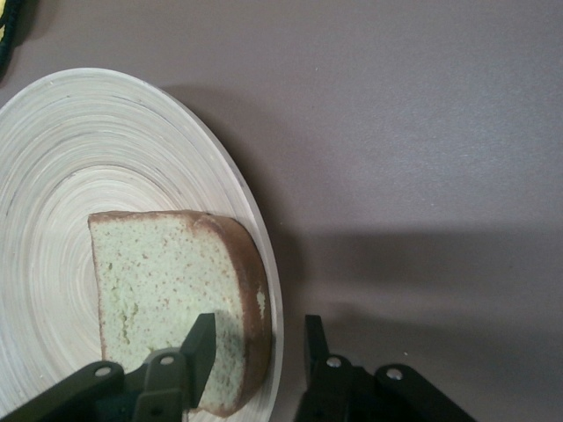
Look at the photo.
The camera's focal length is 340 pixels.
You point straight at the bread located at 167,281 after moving 0.05m left and 0.02m up.
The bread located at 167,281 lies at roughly 0.18m from the camera.
